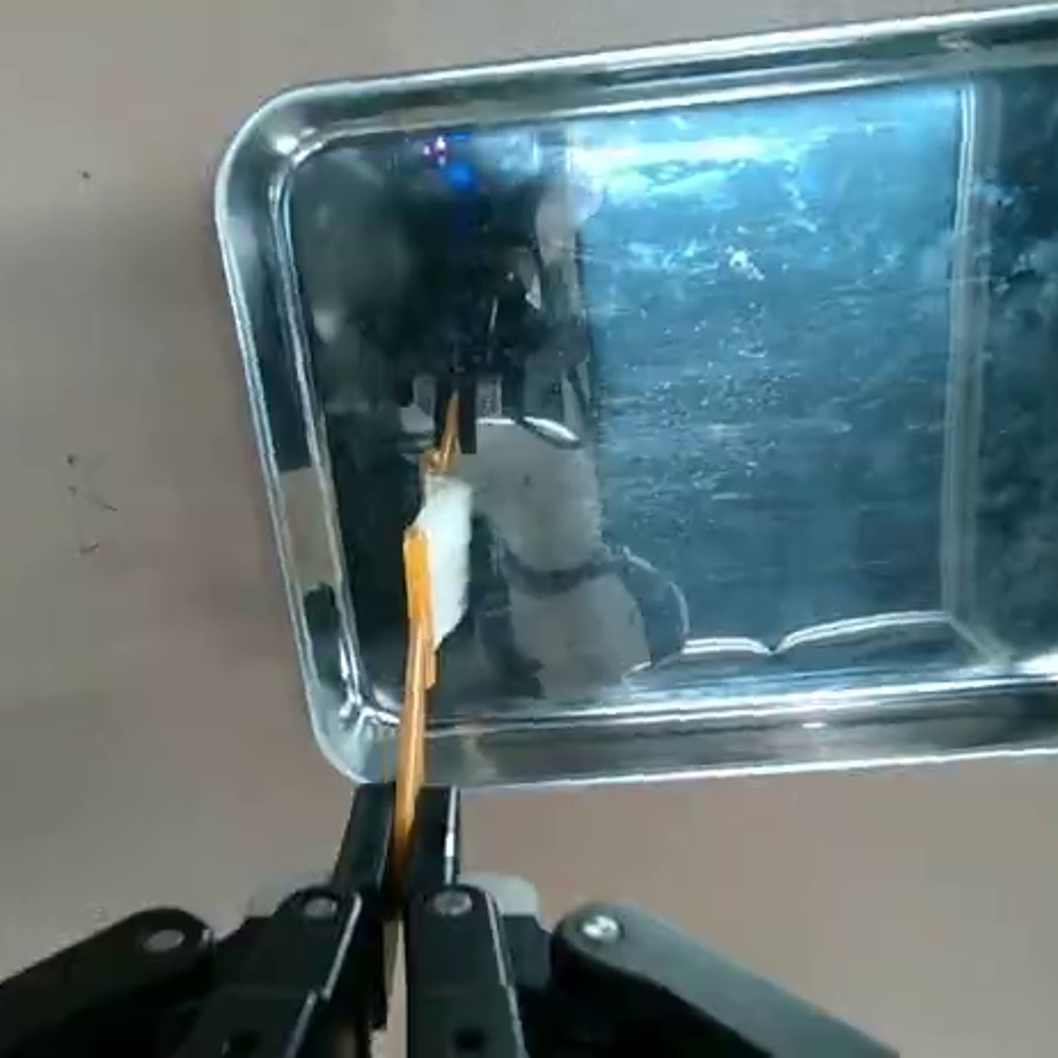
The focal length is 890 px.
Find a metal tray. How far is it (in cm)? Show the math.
Pixel: (814, 314)
Opposite edges: (698, 45), (775, 767)
Size in the image = √((775 - 698)² + (767 - 45)²) = 726 px
Real size ≈ 20.8 cm
Distance = focal length × real size / size in the image = 890 × 20.8 / 726 = 25.5 cm
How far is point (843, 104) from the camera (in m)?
0.221
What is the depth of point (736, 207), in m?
0.231
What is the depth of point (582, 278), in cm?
23.9
